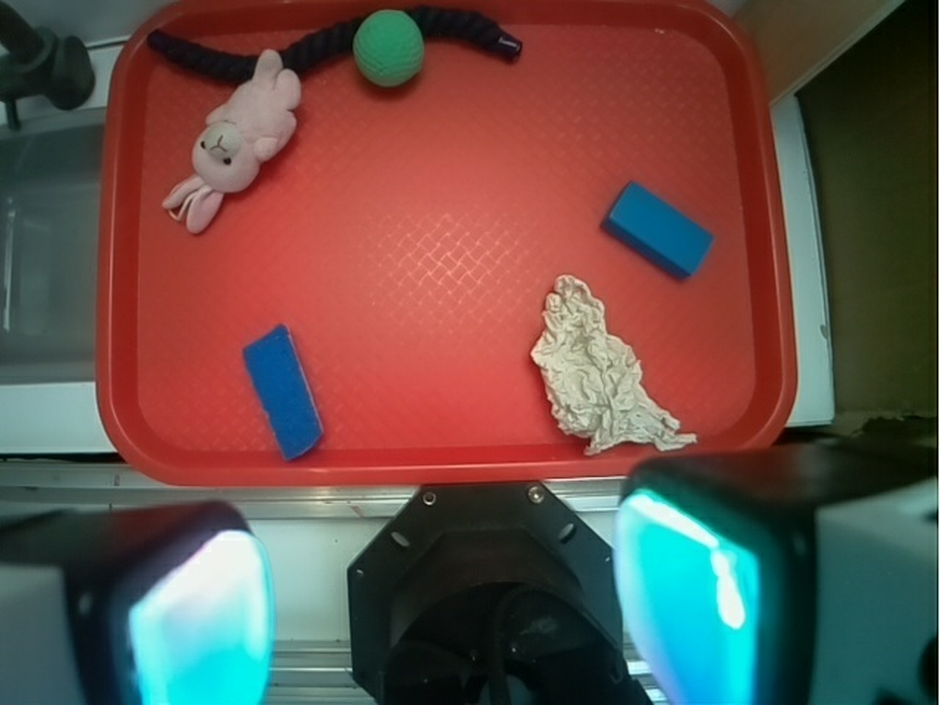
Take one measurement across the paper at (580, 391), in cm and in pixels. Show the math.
Real size ≈ 6.1 cm
Endpoints: (551, 412), (634, 354)
Size in pixels = sqrt((634 - 551)^2 + (412 - 354)^2) = 101 px
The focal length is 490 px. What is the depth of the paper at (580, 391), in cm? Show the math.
Distance = focal length * real size / size in pixels = 490 * 6.1 / 101 = 29.6 cm
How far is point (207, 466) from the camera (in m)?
0.28
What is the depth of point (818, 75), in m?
0.30
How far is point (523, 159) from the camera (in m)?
0.30
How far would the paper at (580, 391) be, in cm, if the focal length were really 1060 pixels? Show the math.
Distance = focal length * real size / size in pixels = 1060 * 6.1 / 101 = 64.0 cm
